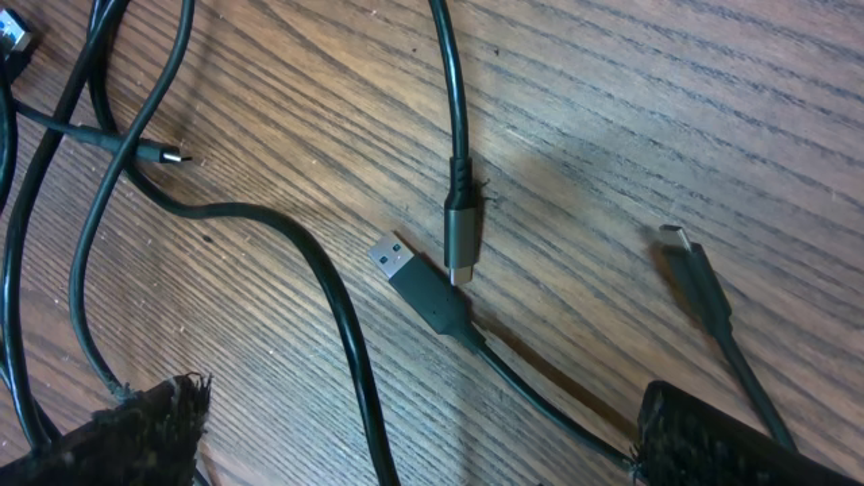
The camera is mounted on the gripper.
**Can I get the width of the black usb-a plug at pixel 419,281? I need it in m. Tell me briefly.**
Somewhere near 0.015 m.

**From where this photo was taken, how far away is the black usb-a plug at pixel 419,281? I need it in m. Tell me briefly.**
0.148 m from the camera.

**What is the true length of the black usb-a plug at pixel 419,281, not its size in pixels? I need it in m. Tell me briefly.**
0.049 m, roughly.

